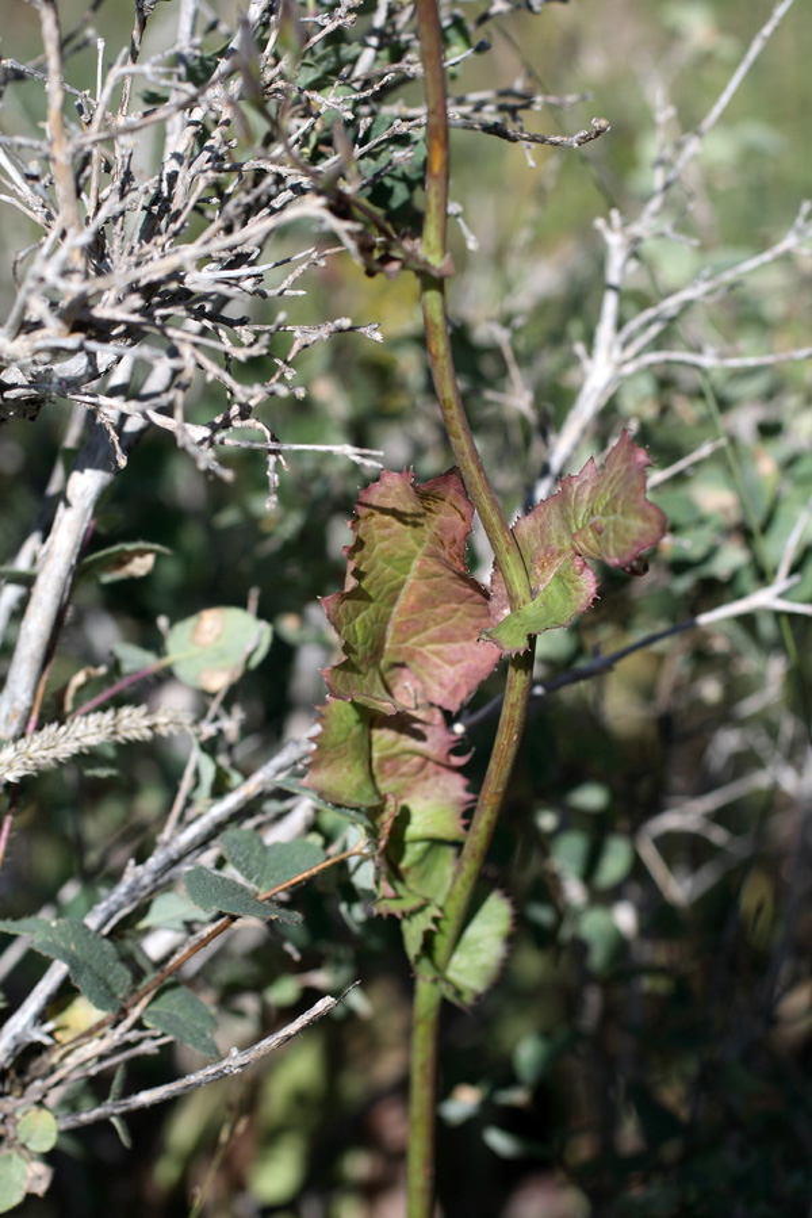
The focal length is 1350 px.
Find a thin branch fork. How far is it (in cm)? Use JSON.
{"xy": [205, 1073], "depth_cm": 28.8}
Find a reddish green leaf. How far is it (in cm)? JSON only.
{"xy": [410, 600], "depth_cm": 29.9}
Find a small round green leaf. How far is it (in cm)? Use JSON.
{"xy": [215, 646], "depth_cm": 37.7}
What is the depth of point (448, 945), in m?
0.326
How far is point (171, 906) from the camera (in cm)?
34.9
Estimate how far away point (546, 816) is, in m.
0.467
